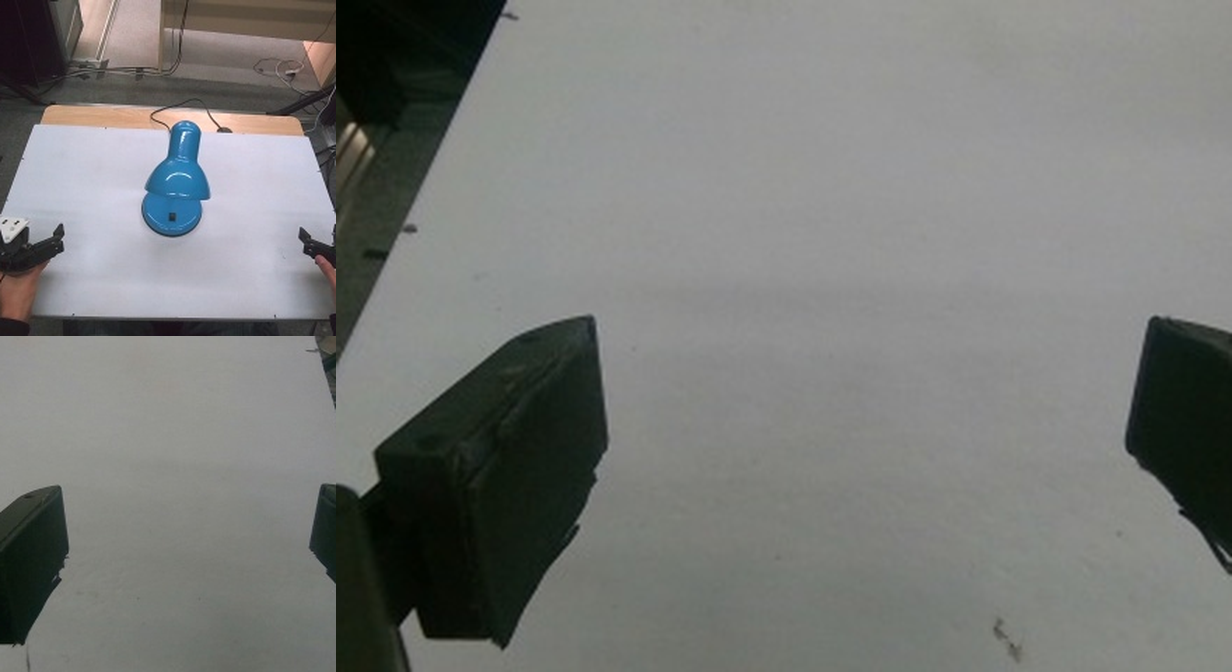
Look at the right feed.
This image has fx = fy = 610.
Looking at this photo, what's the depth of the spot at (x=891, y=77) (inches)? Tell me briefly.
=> 9.6 inches or so.
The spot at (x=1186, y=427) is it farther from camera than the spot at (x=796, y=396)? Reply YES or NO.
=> NO
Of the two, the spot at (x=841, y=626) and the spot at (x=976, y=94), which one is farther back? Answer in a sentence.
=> The spot at (x=976, y=94) is deeper.
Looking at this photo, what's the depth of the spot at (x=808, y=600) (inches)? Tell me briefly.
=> 5.0 inches from the camera.
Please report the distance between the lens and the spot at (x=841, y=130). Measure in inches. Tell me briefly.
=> About 8.7 inches from the camera.
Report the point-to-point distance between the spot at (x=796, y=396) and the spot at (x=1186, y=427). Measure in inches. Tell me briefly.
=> Looks like 3.5 inches.
